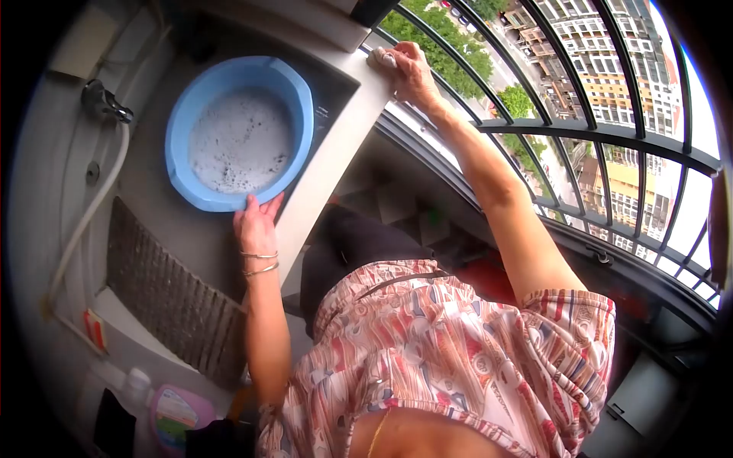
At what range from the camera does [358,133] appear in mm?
368

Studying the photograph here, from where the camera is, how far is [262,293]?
0.311 meters

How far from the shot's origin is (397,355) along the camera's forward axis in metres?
0.182

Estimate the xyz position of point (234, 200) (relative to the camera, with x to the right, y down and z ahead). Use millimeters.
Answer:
(-228, -48, 356)

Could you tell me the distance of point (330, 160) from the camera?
36.3cm

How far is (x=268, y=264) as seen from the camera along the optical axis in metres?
0.328

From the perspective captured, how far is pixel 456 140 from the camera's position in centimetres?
31.6

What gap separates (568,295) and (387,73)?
0.396 metres

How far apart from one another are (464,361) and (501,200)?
22.7cm

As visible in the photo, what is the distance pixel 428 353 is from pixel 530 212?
0.674 ft

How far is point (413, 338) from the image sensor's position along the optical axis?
18.8 cm

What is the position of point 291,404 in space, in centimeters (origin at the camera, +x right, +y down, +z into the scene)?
(-7.5, 17.2, 17.3)

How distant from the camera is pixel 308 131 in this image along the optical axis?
0.365 m

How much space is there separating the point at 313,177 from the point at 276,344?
0.264 metres

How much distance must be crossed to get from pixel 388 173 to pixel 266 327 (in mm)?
1256

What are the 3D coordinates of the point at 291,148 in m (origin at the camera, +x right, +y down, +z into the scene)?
(-0.144, -0.153, 0.412)

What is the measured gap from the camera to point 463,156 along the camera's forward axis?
0.315 metres

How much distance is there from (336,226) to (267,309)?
0.438 meters
